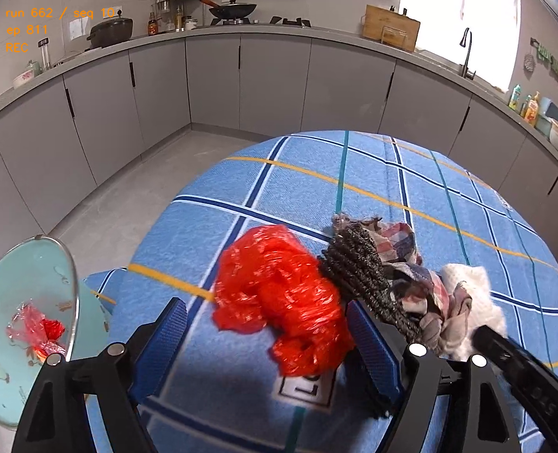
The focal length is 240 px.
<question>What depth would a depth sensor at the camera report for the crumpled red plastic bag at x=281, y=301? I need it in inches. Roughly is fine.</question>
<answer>5</answer>
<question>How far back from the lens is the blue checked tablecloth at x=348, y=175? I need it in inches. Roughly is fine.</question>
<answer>10</answer>
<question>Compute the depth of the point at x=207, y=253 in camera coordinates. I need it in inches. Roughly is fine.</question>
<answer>7</answer>
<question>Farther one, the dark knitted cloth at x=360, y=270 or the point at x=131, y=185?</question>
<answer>point at x=131, y=185</answer>
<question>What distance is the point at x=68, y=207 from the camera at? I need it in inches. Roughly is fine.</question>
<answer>34</answer>
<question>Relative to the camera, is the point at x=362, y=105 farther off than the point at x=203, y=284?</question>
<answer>yes</answer>
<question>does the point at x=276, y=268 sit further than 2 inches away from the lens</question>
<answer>yes</answer>
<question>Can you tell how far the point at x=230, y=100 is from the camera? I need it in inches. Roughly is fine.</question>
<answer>54</answer>
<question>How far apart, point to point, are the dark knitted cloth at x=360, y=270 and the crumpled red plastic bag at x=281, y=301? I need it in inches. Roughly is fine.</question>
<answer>2</answer>
